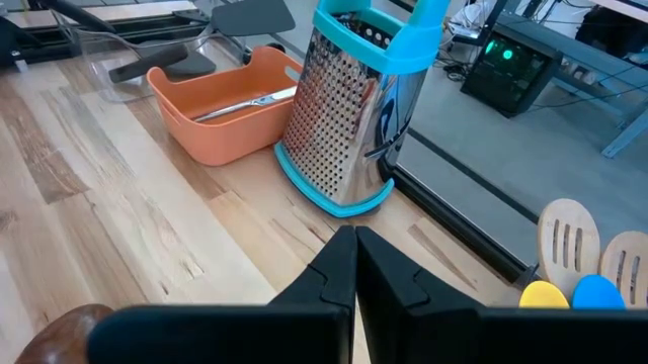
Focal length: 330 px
Along the viewing direction, how far away is the point at (289, 73)? Report lengths in feet. Just the number.
Answer: 1.7
Along the viewing direction, how far away is the point at (493, 201)? Report lengths in feet. Just the number.
Answer: 6.0
Along the viewing direction, how far away is the point at (423, 145)? Report lengths in feet. Just the number.
Answer: 6.8
Along the viewing direction, how far away is the point at (92, 49)? Report lengths in feet. Just the number.
Answer: 1.5
